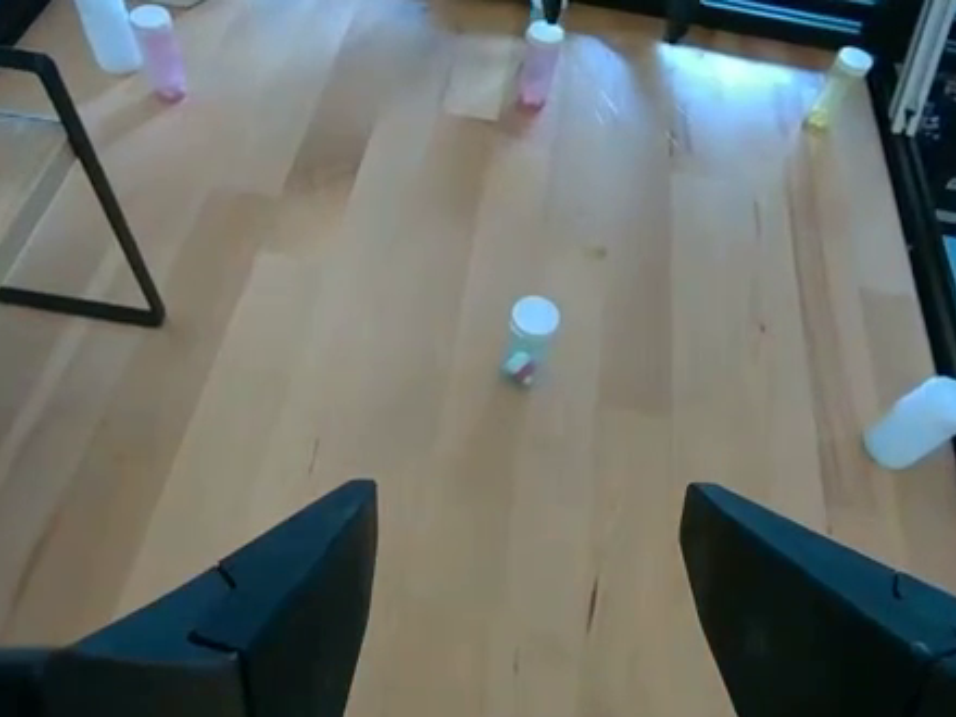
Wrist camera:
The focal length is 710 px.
Q: Would rotating the camera to the right push the white bottle at x=931, y=413 further from the centre of view?
A: No
Q: In a mirror-image copy of this picture, where would the white bottle at x=931, y=413 be relative to the round cap at x=535, y=316: right or left?
A: Left
